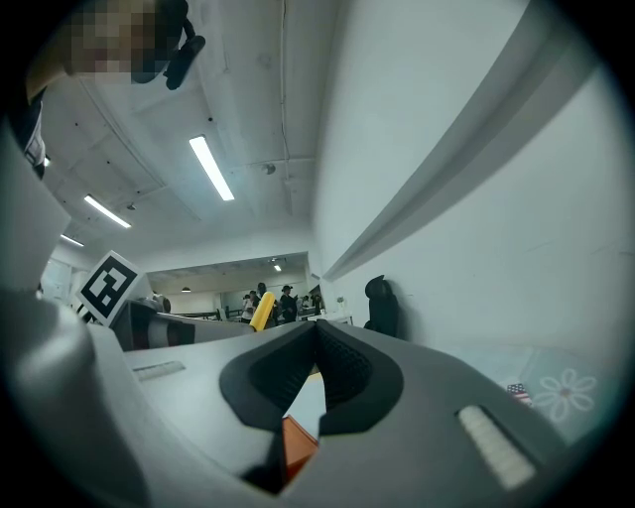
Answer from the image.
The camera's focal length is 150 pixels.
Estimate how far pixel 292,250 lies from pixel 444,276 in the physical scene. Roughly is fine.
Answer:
Between pixel 444,276 and pixel 292,250, the distance is 10ft.
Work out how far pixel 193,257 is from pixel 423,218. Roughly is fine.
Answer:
Going straight from pixel 193,257 to pixel 423,218 covers 14ft.
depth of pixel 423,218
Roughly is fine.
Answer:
The distance between the lens and pixel 423,218 is 2ft.
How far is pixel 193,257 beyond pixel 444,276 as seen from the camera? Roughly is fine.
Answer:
Subtracting the depth of pixel 444,276 from that of pixel 193,257 gives 8ft.
